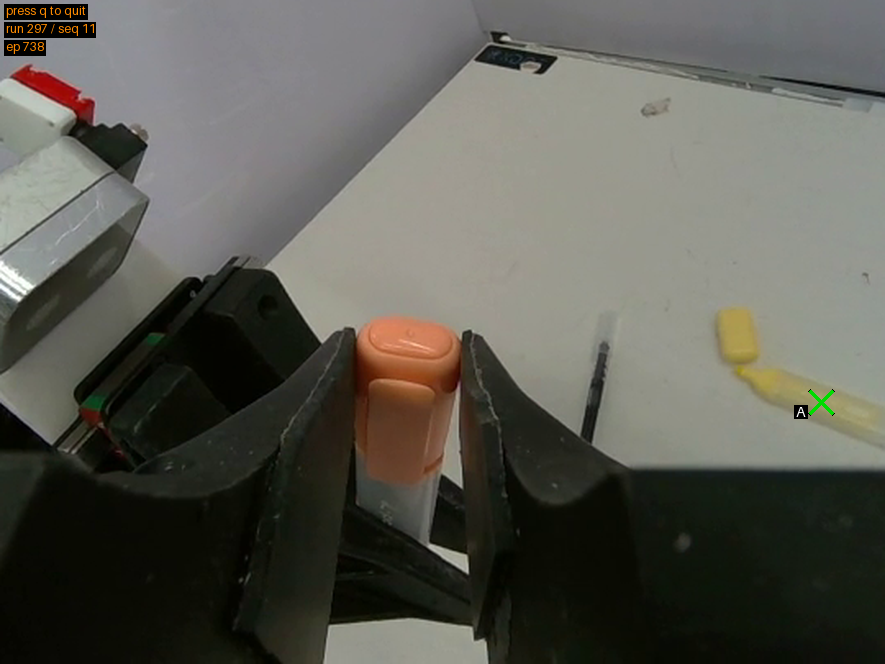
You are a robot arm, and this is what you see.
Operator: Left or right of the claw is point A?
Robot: right
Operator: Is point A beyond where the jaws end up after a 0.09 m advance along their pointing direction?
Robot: yes
